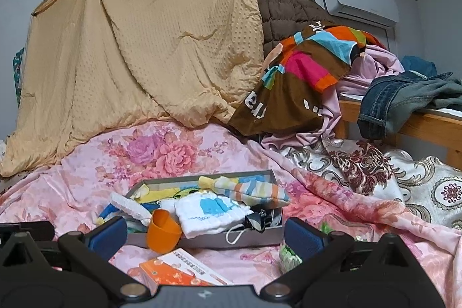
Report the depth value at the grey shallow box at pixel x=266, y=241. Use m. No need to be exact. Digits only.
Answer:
0.38
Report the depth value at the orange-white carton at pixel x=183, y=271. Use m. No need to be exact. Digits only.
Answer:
0.31
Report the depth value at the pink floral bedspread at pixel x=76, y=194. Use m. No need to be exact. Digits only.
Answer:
0.60
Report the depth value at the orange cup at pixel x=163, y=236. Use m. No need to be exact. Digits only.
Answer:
0.36
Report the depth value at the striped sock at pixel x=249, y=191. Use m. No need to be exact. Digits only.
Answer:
0.41
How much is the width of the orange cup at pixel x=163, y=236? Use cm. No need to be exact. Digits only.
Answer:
5
